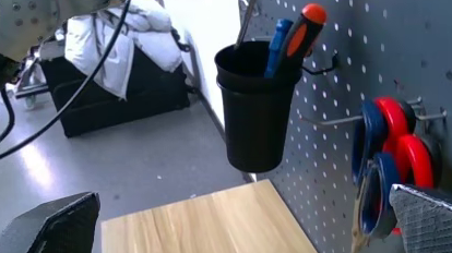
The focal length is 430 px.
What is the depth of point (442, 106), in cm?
27.5
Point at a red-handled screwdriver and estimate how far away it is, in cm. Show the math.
Location: (304, 33)
Edges: (282, 70), (319, 5)
Span in pixels = sqrt((319 - 282)^2 + (70 - 5)^2) = 75 px
Actual span: about 5.9 cm
Depth = focal length * actual span / span in pixels = 430 * 5.9 / 75 = 33.8 cm
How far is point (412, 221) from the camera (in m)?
0.096
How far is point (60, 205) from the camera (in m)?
0.088
